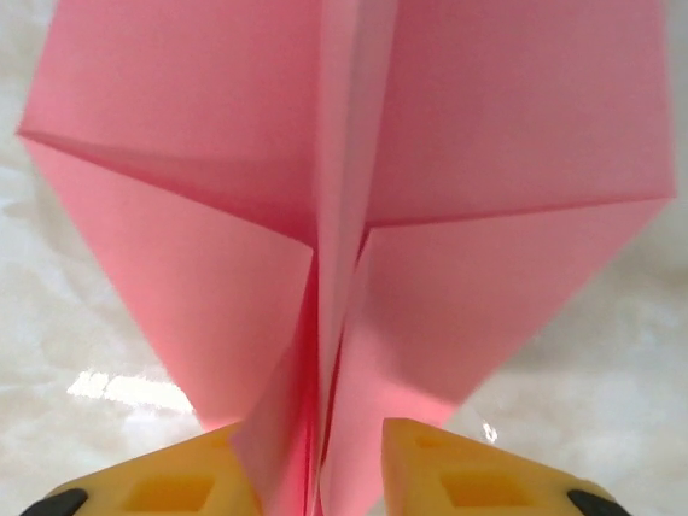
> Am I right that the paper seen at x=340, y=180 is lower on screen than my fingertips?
no
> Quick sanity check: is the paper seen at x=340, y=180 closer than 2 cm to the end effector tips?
no
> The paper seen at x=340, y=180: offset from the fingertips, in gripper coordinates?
right: 0.2 cm, up: 4.8 cm, forward: 1.6 cm
